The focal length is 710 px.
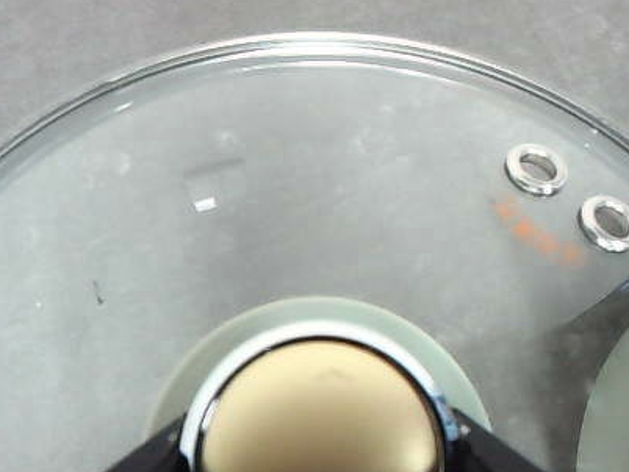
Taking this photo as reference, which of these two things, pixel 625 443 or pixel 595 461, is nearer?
pixel 625 443

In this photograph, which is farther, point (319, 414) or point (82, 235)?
point (82, 235)

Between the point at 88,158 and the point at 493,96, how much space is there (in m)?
0.331

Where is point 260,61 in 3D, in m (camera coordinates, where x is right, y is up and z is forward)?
(-0.013, 0.042, 0.177)

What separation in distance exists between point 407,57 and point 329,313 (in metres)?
0.085

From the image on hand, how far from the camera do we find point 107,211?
0.447m

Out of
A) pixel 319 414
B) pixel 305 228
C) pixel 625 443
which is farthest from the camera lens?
pixel 305 228

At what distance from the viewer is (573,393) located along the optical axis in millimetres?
384

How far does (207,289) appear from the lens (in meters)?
0.427

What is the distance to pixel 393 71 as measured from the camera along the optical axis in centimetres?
18.6

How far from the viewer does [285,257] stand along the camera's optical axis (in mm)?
435

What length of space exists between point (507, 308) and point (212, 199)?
19.2cm

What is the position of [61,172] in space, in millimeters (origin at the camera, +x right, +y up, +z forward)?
(-160, 40, 457)

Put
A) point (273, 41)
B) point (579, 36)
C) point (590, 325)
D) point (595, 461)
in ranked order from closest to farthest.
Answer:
point (273, 41), point (595, 461), point (590, 325), point (579, 36)

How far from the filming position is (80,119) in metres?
0.168

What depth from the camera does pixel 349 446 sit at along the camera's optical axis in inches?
4.11

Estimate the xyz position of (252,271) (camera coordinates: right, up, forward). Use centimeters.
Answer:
(-3.8, -2.1, 43.2)

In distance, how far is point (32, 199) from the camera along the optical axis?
0.451 meters

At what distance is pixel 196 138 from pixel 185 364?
0.350 m

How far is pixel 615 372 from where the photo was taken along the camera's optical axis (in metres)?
0.360

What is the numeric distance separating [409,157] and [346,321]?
0.343 m

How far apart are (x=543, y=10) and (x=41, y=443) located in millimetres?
424

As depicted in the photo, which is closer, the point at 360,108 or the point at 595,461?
the point at 595,461
